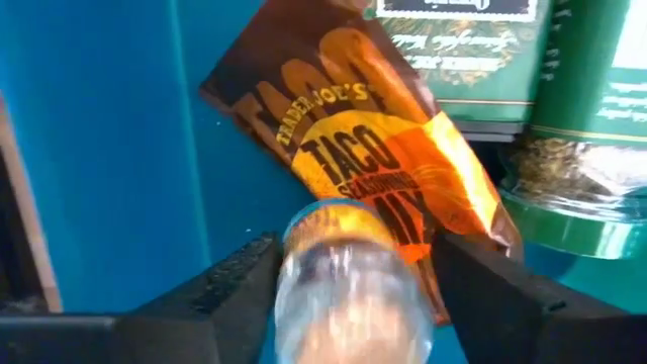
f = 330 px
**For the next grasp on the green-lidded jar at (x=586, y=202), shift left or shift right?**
Looks like right.

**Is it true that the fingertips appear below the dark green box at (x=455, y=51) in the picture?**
Yes.

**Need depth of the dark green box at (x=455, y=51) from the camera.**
Looks like 3.8 inches.

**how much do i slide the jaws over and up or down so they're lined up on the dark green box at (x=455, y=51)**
Move 1.1 inches to the right and 2.4 inches up.

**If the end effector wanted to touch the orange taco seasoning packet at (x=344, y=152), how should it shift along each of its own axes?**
Using the gripper's own axes, the move from the fingertips to the orange taco seasoning packet at (x=344, y=152) is 0.2 inches to the left, 1.2 inches up and 0.2 inches forward.

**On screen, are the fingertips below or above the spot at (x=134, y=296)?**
The fingertips appear above the spot at (x=134, y=296) in the frame.

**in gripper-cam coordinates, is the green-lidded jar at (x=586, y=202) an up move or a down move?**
Up, in the image.

